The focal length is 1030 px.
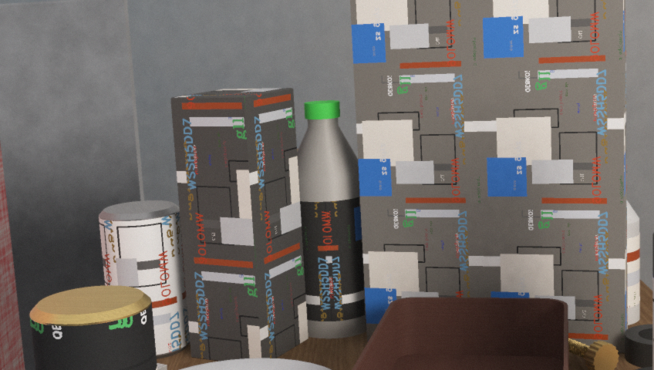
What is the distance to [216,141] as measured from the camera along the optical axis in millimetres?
791

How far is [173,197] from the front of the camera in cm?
366.6

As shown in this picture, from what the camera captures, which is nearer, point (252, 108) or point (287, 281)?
point (252, 108)

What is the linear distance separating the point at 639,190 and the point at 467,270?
2612 mm

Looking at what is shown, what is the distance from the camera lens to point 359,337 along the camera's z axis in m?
0.87

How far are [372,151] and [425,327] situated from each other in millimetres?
145

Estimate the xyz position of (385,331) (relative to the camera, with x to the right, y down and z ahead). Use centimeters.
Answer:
(4.3, 10.7, 75.2)

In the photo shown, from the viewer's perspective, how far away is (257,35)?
137.35 inches

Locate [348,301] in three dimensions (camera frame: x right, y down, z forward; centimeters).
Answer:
(1.8, 9.8, 86.6)

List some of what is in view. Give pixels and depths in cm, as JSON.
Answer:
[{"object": "box", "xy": [241, 222], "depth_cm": 79.3}, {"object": "bottle", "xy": [331, 226], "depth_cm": 85.3}]

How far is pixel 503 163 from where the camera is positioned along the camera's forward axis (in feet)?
2.61

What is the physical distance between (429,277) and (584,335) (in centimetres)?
12.8

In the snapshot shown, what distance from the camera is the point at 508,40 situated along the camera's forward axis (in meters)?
0.78

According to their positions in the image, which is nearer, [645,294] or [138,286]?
[138,286]

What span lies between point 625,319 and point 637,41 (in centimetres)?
256.9

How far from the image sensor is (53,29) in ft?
6.32

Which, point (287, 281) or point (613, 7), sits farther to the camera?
point (287, 281)

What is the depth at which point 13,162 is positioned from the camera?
6.462ft
